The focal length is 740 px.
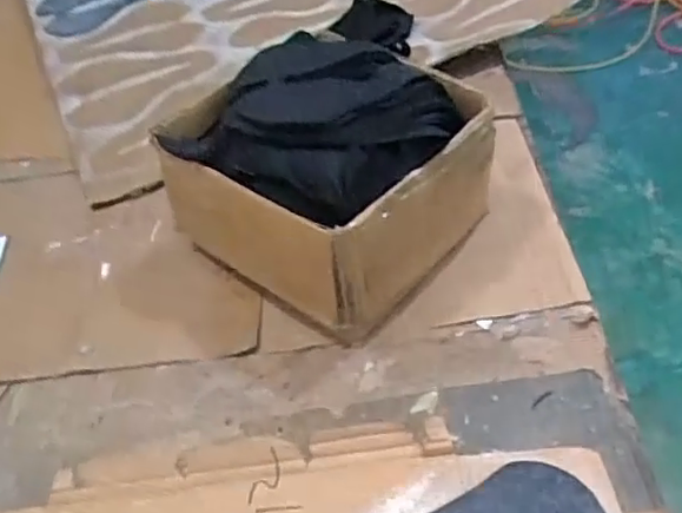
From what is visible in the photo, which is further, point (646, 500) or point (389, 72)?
point (389, 72)

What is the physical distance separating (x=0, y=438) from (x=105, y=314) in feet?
0.594

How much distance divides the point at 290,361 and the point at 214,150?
233 millimetres

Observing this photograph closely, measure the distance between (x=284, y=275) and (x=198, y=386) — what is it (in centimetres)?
14.7

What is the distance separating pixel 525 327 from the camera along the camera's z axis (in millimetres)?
776

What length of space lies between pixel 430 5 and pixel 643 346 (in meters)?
0.874

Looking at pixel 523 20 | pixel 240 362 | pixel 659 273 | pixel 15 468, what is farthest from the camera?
pixel 659 273

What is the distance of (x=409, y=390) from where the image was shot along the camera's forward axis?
732mm

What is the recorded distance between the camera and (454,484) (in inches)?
24.24

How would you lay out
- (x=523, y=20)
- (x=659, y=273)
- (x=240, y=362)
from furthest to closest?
(x=659, y=273) → (x=523, y=20) → (x=240, y=362)

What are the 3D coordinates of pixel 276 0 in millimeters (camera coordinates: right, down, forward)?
(-125, -494, 1435)

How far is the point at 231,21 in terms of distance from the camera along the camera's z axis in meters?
1.368

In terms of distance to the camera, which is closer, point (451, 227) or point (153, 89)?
point (451, 227)

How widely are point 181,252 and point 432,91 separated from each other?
36.9 cm

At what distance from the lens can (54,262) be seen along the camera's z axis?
0.948m

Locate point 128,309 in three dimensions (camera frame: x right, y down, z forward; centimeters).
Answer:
(-24.9, 6.2, 88.4)

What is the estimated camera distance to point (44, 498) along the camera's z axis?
67.2 cm

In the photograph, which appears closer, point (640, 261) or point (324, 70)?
point (324, 70)

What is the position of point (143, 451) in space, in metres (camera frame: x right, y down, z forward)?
(-0.187, 0.184, 0.712)

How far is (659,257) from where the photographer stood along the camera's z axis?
1.833 metres

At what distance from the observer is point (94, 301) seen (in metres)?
0.897

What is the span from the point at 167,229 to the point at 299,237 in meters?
0.301

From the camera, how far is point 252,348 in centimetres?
80.5
